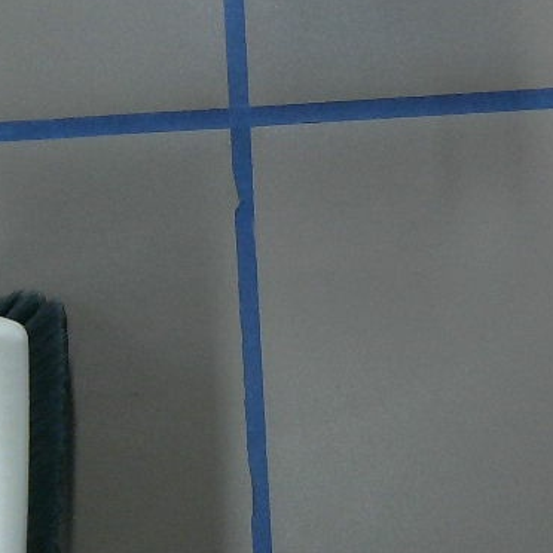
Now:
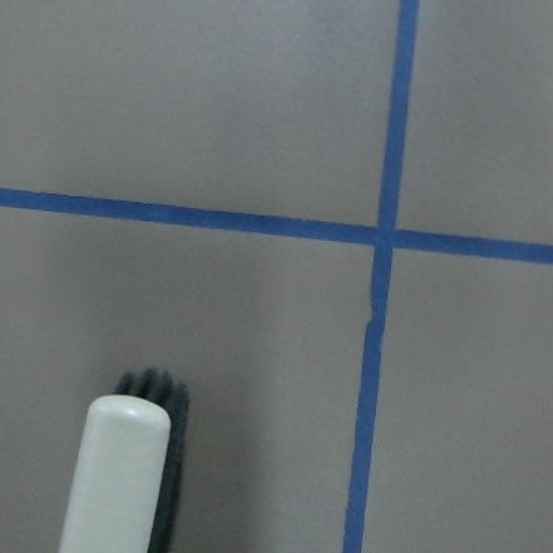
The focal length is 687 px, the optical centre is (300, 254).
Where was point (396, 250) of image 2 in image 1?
[254, 128]
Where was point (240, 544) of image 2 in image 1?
[144, 452]
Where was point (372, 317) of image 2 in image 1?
[240, 202]
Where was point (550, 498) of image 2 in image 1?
[448, 359]
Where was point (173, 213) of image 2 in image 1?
[19, 126]
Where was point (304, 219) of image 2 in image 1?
[154, 111]
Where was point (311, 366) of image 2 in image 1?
[186, 262]
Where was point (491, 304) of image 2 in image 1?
[360, 169]
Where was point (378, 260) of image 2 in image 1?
[236, 142]
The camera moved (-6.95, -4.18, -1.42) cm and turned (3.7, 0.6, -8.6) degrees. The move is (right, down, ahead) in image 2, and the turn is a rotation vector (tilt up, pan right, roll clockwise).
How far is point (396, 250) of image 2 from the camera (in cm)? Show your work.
In image 1: (254, 128)
Lens distortion: small
Without the rotation = (254, 128) rotated by (-3.7, -0.6, 8.6) degrees = (263, 167)
Parallax in x = 263 - 396 = -133 px
Pixels from centre = 263 - 300 = -37 px
Depth = (focal length × move right - pixels from centre × move ahead) / parallax = (687 × (-6.95) - (-37) × (-1.42)) / (-133) = (-4774.65 - 52.54) / (-133) = -4827.19 / (-133) = 36.3 cm
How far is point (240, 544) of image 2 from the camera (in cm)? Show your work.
In image 1: (144, 452)
Lens distortion: small
Without the rotation = (144, 452) rotated by (-3.7, -0.6, 8.6) degrees = (101, 475)
Parallax in x = 101 - 240 = -139 px
Pixels from centre = 101 - 300 = -199 px
Depth = (focal length × move right - pixels from centre × move ahead) / parallax = (687 × (-6.95) - (-199) × (-1.42)) / (-139) = (-4774.65 - 282.58) / (-139) = -5057.23 / (-139) = 36.4 cm
